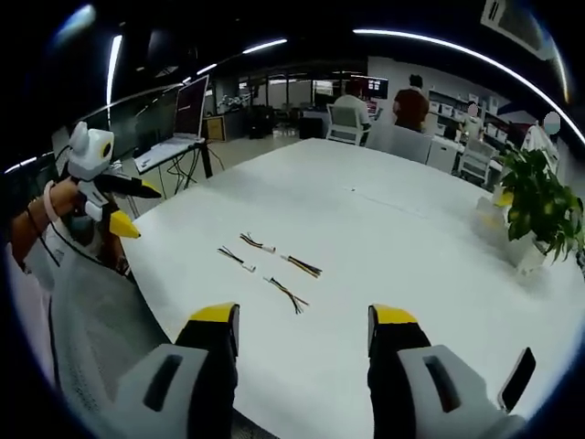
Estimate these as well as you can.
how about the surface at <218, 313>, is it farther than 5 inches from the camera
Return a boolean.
false
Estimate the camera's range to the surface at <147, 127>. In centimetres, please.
339.5 centimetres, roughly.
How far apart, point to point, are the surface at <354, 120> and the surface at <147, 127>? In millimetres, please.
About 4992 millimetres, straight-line.
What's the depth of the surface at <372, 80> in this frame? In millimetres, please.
It's 2726 millimetres away.
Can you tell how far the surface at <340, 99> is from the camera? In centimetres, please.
Looks like 231.8 centimetres.
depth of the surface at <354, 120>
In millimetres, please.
Estimated at 2329 millimetres.
